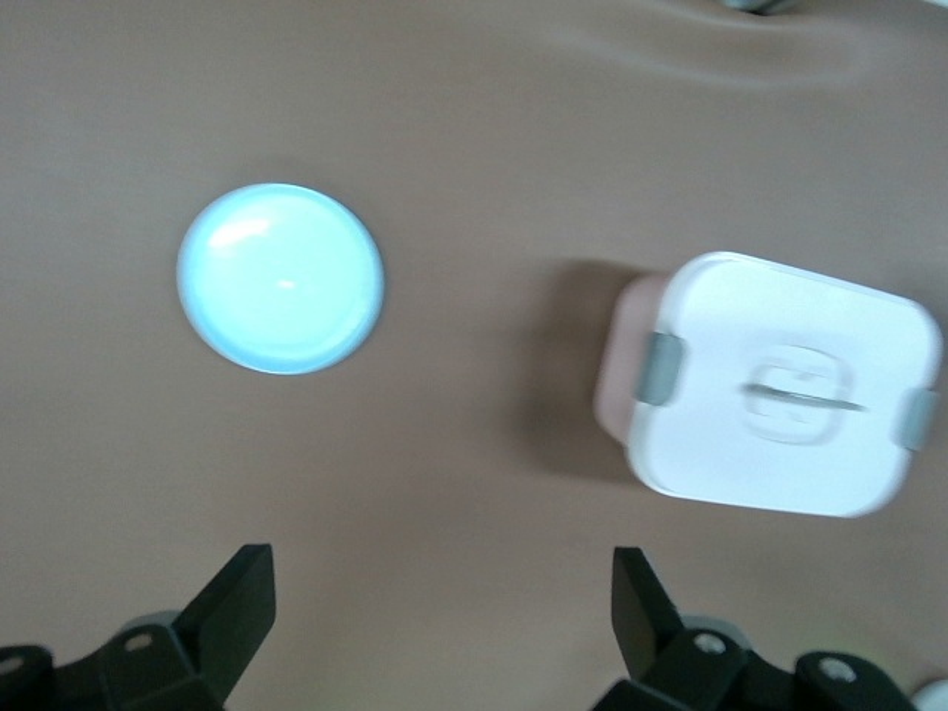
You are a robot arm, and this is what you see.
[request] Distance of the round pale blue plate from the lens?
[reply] approx. 57.5 cm
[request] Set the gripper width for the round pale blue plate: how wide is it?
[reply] approx. 19.3 cm
